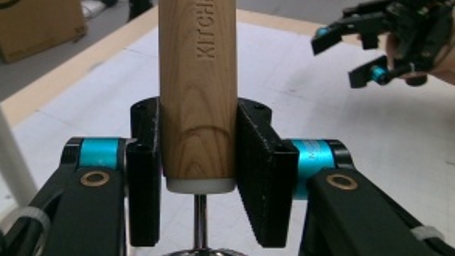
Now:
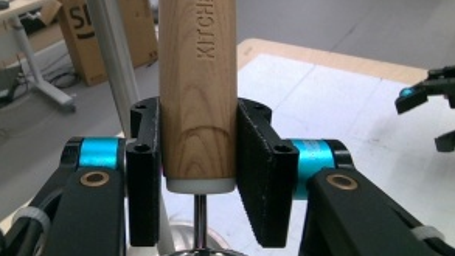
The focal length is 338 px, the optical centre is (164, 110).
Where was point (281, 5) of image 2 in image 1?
out of view
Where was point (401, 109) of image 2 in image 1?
[316, 49]
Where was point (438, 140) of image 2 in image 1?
[352, 74]
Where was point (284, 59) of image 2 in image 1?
hidden
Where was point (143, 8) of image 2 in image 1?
out of view
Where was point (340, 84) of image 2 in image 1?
[259, 39]
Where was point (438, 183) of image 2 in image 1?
[351, 129]
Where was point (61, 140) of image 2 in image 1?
out of view
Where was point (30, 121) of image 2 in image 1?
out of view
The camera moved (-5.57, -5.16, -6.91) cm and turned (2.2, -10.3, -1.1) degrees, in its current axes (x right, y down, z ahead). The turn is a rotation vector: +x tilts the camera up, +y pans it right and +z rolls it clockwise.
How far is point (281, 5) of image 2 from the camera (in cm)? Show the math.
Match in image 1: out of view, so can't triangulate
Depth by eye ~ 271.3 cm
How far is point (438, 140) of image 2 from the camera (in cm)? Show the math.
Match in image 1: (352, 74)
Lens distortion: small
Corrected for the turn = (352, 74) rotated by (-2.2, 10.3, 1.1) degrees = (441, 88)
Parallax in y = 88 - 140 = -52 px
Pixels from centre = 88 - 110 = -22 px
Depth = (focal length * move down - pixels from centre * move ahead) / parallax = (338 * (-5.16) - (-22) * (-6.91)) / (-52) = (-1744.08 - 152.02) / (-52) = -1896.1 / (-52) = 36.5 cm
